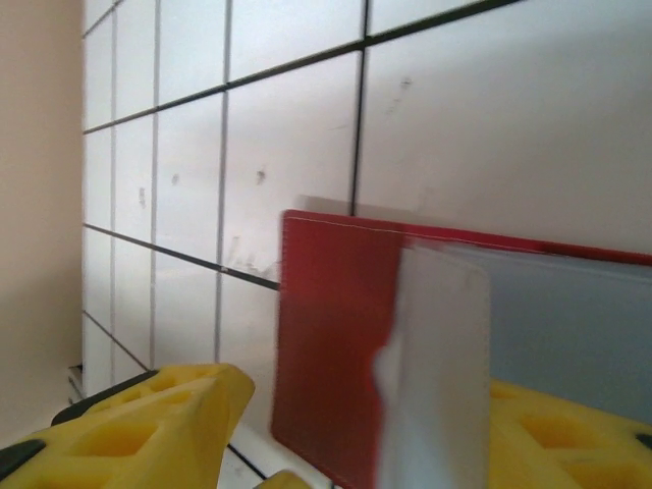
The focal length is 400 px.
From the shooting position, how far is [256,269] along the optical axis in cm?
20.2

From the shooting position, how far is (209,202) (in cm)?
23.5

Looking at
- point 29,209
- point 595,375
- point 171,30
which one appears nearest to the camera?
point 595,375

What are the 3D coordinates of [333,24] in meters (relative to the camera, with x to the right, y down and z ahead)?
(0.003, -0.089, 0.158)

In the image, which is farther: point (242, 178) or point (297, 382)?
point (242, 178)

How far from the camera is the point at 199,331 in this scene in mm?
250

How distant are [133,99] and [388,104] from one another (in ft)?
0.862

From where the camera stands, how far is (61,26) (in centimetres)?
45.3

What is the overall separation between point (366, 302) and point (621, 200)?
0.267 feet

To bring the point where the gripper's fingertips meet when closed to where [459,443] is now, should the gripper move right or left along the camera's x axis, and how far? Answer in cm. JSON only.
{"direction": "right", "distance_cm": 2.6}

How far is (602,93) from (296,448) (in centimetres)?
16.8

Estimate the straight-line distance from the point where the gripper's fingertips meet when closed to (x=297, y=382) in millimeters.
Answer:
84

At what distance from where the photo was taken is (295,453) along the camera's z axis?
177 mm

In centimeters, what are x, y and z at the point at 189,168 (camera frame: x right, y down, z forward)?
(-8.5, -5.0, 25.2)

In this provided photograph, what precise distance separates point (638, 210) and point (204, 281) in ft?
0.697

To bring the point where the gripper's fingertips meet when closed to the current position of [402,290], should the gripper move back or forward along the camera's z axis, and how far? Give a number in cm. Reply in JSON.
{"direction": "forward", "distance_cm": 4.1}

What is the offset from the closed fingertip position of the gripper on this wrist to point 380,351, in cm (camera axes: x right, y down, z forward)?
(1.7, 0.2, 4.9)

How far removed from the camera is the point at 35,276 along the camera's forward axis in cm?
47.2

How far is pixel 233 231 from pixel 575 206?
16.2 cm

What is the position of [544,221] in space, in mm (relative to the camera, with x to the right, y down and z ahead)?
(58, -7, 105)

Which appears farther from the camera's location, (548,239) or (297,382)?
(297,382)

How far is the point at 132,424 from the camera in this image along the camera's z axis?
0.071 metres

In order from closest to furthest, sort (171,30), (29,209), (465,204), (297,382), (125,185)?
(465,204), (297,382), (171,30), (125,185), (29,209)

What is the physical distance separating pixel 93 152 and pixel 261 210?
31.1 centimetres

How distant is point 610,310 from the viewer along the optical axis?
0.095m

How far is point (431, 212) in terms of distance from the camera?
130mm
